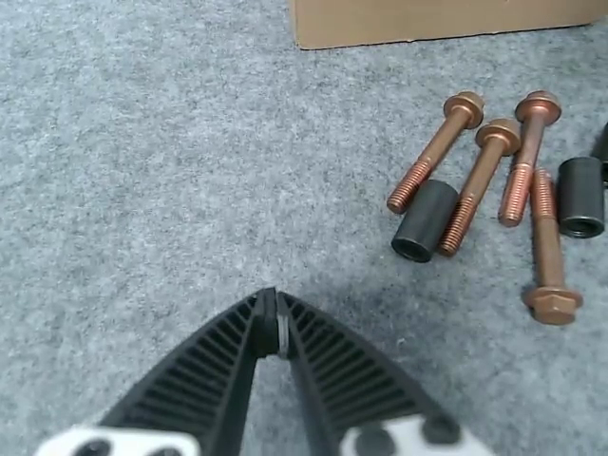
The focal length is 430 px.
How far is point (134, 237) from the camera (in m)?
0.196
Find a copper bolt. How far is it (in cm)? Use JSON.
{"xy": [497, 138], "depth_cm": 20.5}
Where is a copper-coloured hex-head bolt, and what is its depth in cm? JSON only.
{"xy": [463, 108], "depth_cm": 21.4}
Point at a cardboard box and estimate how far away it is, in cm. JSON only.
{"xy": [324, 23], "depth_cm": 23.7}
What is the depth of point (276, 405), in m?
0.162
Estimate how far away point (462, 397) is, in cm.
16.3
